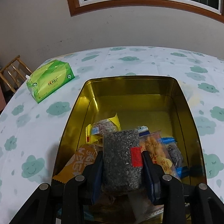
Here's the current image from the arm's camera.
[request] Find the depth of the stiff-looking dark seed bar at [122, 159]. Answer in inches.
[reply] Roughly 4 in.
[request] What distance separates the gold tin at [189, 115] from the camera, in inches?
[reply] Roughly 6 in.
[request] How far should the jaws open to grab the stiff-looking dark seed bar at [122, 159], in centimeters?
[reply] Roughly 3 cm.
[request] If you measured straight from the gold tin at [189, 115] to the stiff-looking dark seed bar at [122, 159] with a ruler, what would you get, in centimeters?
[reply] Roughly 12 cm.
